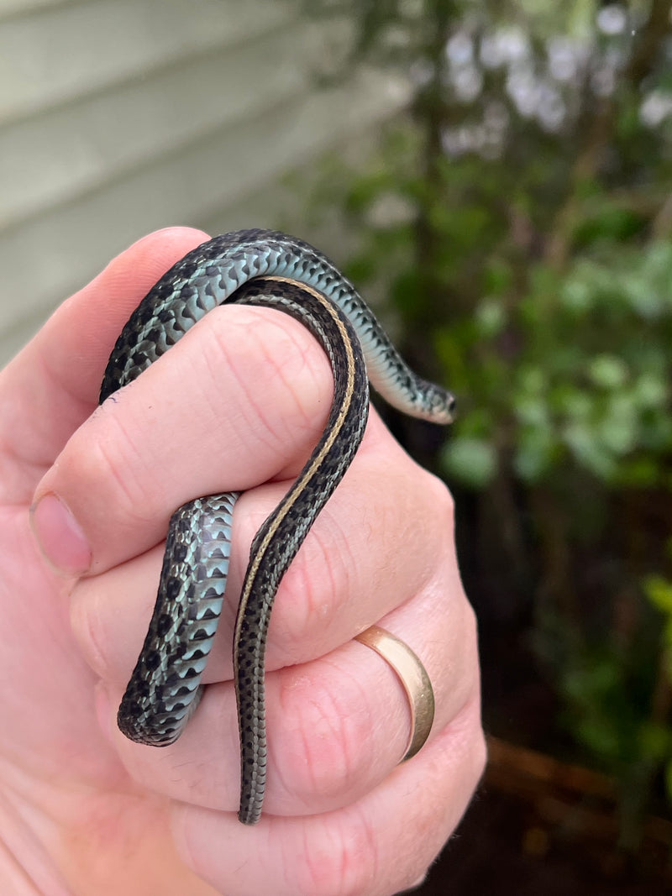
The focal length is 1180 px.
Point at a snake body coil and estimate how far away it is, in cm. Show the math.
Position in the image: (212, 517)
Opposite edges: (238, 813), (296, 239)
Size in pixels = √((296 − 238)² + (813 − 239)²) = 577 px
Real size ≈ 8.8 cm
Distance = focal length × real size ÷ size in pixels = 1180 × 8.8 ÷ 577 = 18.0 cm
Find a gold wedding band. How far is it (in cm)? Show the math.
Position in the image: (408, 683)
Opposite edges: (378, 626), (427, 738)
Size in pixels = √((427 − 378)² + (738 − 626)²) = 122 px
Real size ≈ 2.0 cm
Distance = focal length × real size ÷ size in pixels = 1180 × 2.0 ÷ 122 = 19.3 cm
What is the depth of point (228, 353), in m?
0.181
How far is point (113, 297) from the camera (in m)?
0.193
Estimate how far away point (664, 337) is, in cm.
28.3
